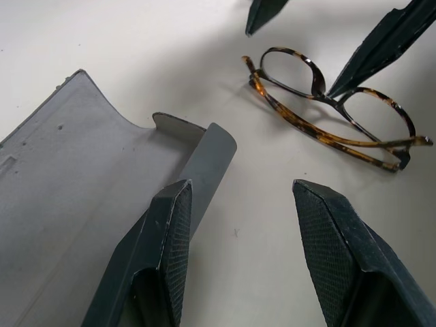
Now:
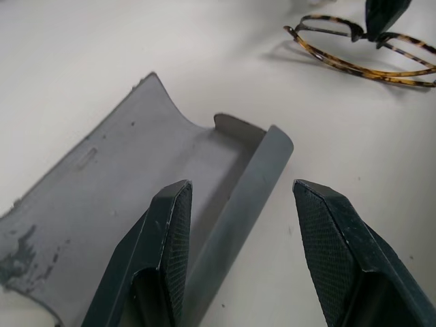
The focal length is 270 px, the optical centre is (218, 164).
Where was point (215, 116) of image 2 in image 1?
[153, 115]
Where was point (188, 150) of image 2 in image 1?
[127, 154]
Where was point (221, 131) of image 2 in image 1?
[162, 132]
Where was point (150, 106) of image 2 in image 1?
[81, 107]
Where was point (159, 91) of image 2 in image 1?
[91, 90]
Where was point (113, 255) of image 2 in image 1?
on the gripper
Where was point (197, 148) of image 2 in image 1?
[138, 150]
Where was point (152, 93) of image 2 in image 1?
[82, 93]
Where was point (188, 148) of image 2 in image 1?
[127, 152]
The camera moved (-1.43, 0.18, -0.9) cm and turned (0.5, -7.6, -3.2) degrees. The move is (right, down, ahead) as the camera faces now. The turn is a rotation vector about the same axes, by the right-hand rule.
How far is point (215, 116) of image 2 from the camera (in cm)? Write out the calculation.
In image 1: (153, 115)
Lens distortion: small
With the camera's turn undone = (153, 115) rotated by (-0.5, 7.6, 3.2) degrees = (193, 116)
Parallax in x = 193 - 215 = -22 px
Pixels from centre = 193 - 218 = -25 px
Depth = (focal length × move right - pixels from centre × move ahead) / parallax = (270 × (-1.43) - (-25) × (-0.9)) / (-22) = (-386.1 - 22.5) / (-22) = -408.6 / (-22) = 18.6 cm
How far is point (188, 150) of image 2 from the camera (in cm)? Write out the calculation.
In image 1: (127, 154)
Lens distortion: small
With the camera's turn undone = (127, 154) rotated by (-0.5, 7.6, 3.2) degrees = (166, 153)
Parallax in x = 166 - 188 = -22 px
Pixels from centre = 166 - 218 = -52 px
Depth = (focal length × move right - pixels from centre × move ahead) / parallax = (270 × (-1.43) - (-52) × (-0.9)) / (-22) = (-386.1 - 46.8) / (-22) = -432.9 / (-22) = 19.7 cm
